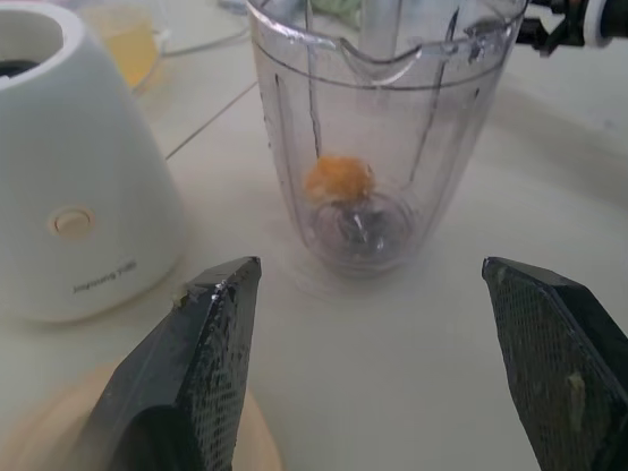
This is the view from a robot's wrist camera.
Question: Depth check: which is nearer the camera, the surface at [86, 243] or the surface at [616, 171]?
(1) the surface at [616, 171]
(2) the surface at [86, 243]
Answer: 2

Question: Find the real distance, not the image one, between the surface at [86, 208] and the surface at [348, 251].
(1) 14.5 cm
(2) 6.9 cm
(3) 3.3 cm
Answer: 1

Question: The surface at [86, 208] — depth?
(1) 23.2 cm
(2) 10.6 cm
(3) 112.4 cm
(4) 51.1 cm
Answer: 1

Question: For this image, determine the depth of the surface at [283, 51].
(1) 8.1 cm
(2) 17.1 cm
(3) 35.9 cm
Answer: 2

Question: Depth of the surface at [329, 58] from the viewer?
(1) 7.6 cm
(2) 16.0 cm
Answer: 2

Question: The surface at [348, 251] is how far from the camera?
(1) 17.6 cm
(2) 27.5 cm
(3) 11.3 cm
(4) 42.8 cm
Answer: 2

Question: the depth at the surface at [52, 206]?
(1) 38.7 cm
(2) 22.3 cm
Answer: 2

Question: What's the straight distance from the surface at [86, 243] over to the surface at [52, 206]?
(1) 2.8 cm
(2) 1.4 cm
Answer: 1

